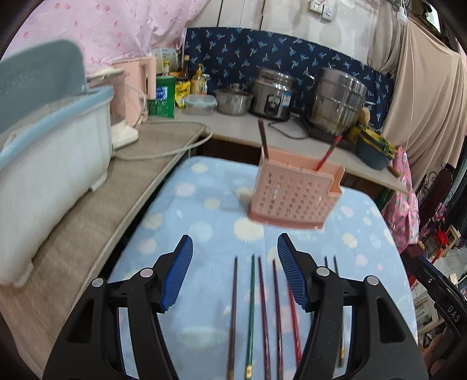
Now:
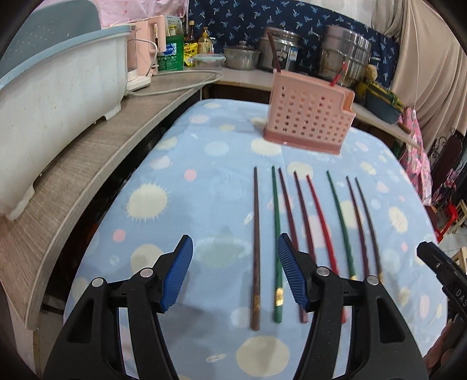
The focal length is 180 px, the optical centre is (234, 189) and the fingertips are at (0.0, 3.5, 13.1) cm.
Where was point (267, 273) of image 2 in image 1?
[240, 354]
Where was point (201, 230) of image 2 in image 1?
[186, 319]
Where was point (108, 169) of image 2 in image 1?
[100, 263]
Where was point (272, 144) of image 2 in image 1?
[255, 224]
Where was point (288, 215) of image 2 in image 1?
[262, 306]
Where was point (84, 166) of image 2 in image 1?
[77, 254]
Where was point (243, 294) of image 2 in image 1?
[220, 368]
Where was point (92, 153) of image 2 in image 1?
[82, 238]
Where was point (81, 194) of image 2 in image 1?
[81, 289]
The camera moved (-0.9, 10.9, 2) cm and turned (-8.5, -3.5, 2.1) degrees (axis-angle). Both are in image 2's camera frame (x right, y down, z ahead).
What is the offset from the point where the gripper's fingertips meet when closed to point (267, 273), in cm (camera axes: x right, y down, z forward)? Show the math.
In image 1: (240, 354)
Lens distortion: too large to triangulate
Depth ~ 18.3 cm
Right of the camera ~ 3.7 cm
Down from the camera ~ 9.3 cm
Offset = (right, down, depth) - fingertips = (3.7, 9.3, 18.3) - (0.0, 3.5, 13.1) = (3.7, 5.8, 5.2) cm
If I closed now, would that point be between the fingertips? no
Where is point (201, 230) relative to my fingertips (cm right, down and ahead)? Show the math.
In image 1: (186, 319)
Lens distortion: too large to triangulate
Depth ~ 21.4 cm
Right of the camera ~ -4.1 cm
Down from the camera ~ 5.0 cm
Offset = (right, down, depth) - fingertips = (-4.1, 5.0, 21.4) - (0.0, 3.5, 13.1) = (-4.1, 1.5, 8.3) cm
If I closed now, would that point be between the fingertips? no
